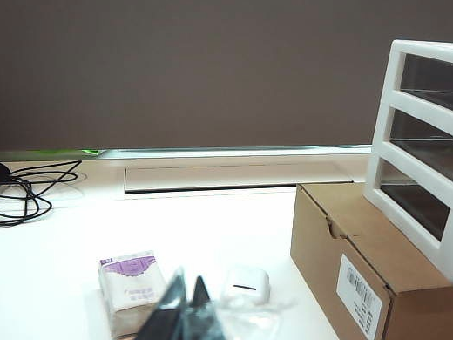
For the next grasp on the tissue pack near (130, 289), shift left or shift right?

left

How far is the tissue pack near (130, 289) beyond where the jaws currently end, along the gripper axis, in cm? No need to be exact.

approx. 17 cm

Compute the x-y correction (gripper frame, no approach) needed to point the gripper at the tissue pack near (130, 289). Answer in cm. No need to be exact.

left by 8 cm / down by 21 cm

